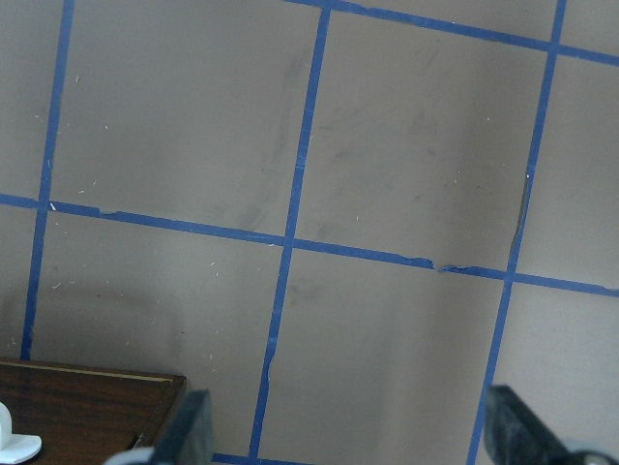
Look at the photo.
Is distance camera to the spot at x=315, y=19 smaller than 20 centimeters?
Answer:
No
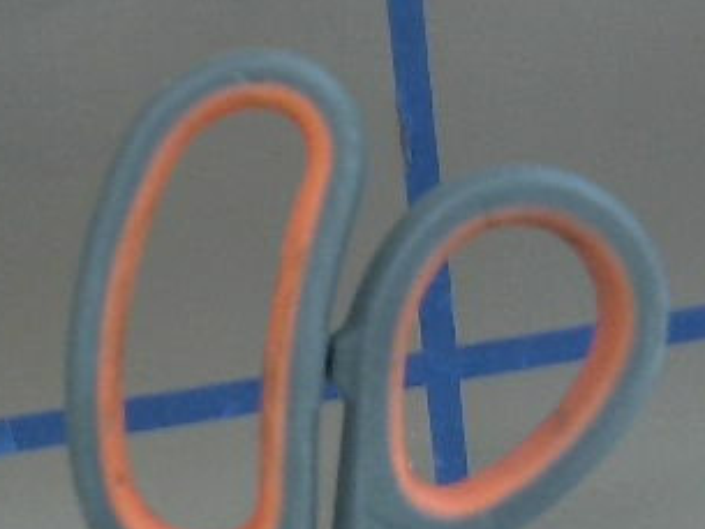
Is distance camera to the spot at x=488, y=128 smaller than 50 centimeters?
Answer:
Yes
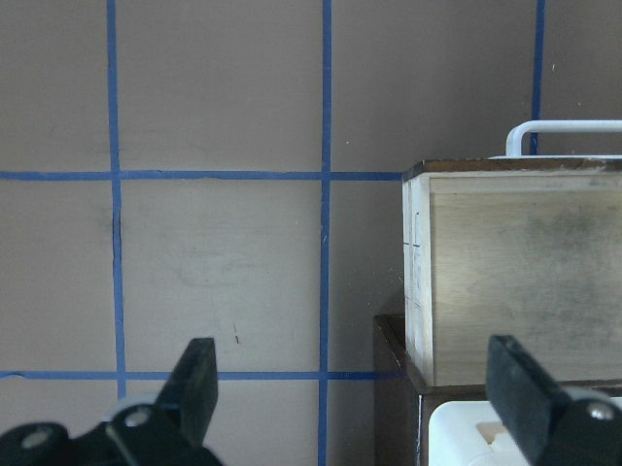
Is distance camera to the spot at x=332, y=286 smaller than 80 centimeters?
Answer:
Yes
